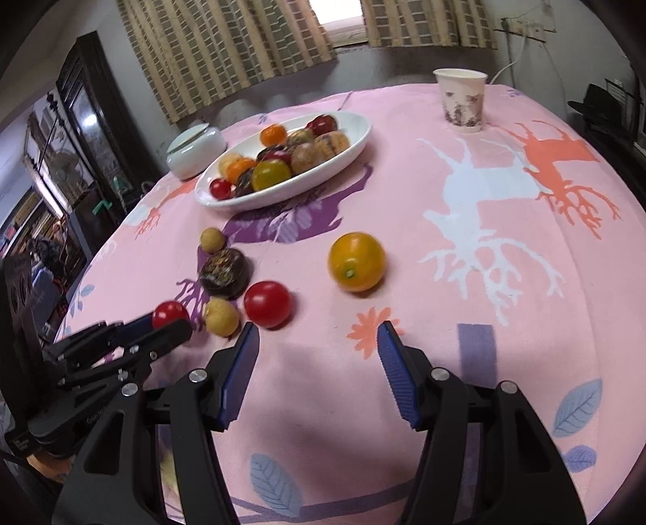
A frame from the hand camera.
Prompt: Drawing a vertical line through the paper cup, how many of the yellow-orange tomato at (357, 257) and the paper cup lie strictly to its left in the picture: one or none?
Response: One

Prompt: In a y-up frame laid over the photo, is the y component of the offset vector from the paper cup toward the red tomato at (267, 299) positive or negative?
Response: Negative

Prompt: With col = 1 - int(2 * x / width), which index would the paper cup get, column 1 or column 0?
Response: Column 0

